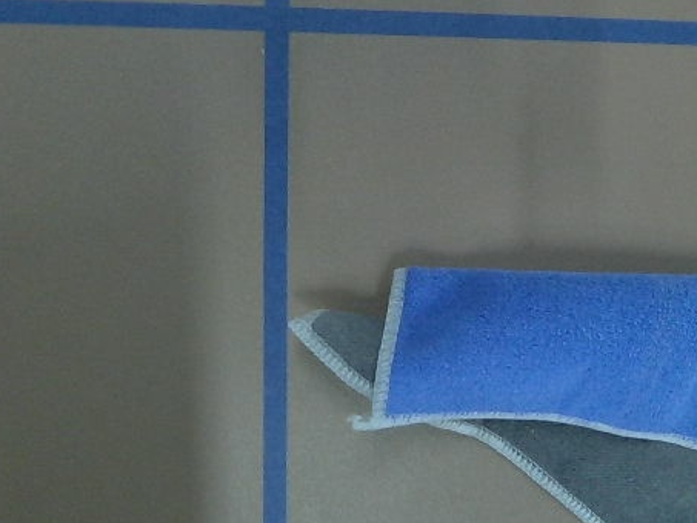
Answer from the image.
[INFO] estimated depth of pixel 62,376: 311 millimeters
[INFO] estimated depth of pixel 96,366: 311 millimeters
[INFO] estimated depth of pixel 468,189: 306 millimeters
